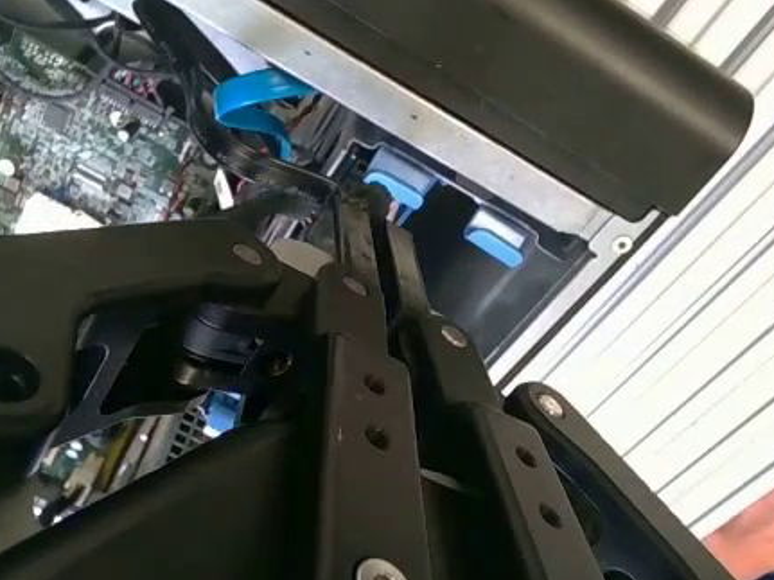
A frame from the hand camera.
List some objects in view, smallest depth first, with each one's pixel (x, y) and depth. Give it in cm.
1. blue cable pull tab: [237, 101], 17.7 cm
2. blue plastic clip: [408, 182], 18.5 cm
3. blue plastic clip: [496, 236], 18.7 cm
4. black cable: [112, 60], 31.3 cm

